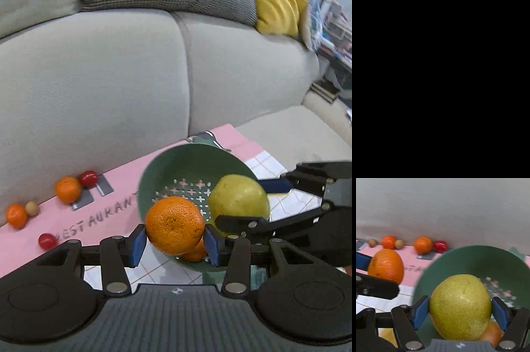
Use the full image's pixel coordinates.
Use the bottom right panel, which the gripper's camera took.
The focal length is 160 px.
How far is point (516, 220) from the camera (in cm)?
33.6
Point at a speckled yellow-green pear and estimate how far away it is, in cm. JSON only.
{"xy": [460, 306], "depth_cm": 11.6}
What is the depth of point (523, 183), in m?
0.297
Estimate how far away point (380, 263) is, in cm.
14.4
